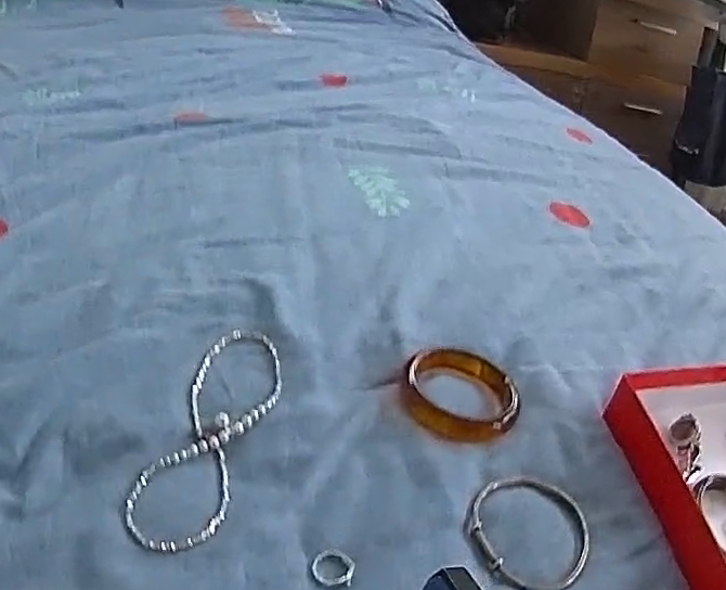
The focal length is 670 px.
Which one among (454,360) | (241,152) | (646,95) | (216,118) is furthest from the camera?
(646,95)

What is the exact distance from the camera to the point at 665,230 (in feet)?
2.26

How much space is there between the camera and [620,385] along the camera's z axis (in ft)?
1.34

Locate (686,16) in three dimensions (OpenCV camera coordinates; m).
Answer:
(1.029, -0.849, 1.736)

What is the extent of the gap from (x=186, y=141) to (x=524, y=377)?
413 mm

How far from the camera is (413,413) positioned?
0.38m

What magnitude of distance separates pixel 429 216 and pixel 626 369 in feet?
0.73

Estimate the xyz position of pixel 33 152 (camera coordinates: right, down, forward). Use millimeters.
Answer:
(-317, -151, 593)

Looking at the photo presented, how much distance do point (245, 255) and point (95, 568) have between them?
0.890 feet

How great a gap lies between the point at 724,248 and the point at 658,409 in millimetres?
366

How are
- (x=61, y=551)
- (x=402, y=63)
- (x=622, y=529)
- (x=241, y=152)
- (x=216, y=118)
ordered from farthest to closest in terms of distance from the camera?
(x=402, y=63) → (x=216, y=118) → (x=241, y=152) → (x=622, y=529) → (x=61, y=551)

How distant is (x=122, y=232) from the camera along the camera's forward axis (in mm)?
491

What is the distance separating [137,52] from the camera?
2.966 feet

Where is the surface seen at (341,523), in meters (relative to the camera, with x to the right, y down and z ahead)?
(-0.008, 0.112, 0.319)

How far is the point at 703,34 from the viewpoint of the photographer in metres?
1.82

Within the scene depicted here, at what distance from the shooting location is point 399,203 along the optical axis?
24.07 inches

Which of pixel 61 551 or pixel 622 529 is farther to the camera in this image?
pixel 622 529

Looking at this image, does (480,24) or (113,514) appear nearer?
(113,514)

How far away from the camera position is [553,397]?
415mm

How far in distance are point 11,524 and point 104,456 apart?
0.205ft

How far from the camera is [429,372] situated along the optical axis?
41.7 centimetres

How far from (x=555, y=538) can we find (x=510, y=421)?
79mm

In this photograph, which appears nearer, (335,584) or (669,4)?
(335,584)
